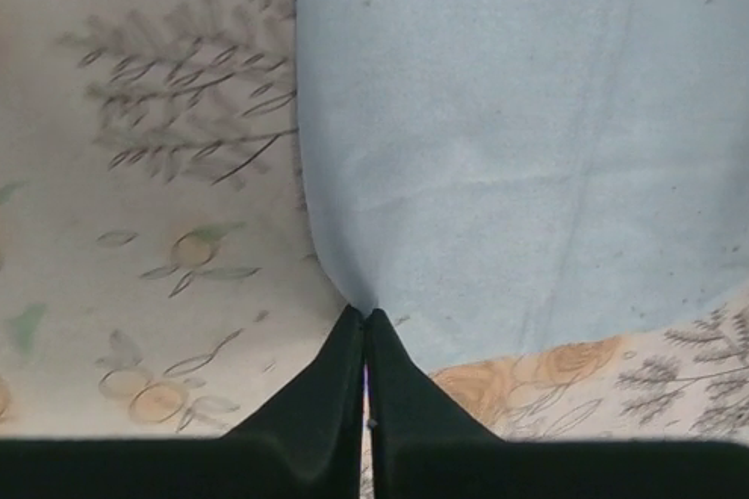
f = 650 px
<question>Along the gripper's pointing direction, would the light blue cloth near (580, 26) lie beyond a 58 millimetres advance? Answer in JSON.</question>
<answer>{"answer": false}</answer>
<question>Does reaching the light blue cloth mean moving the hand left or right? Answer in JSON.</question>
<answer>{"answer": "right"}</answer>
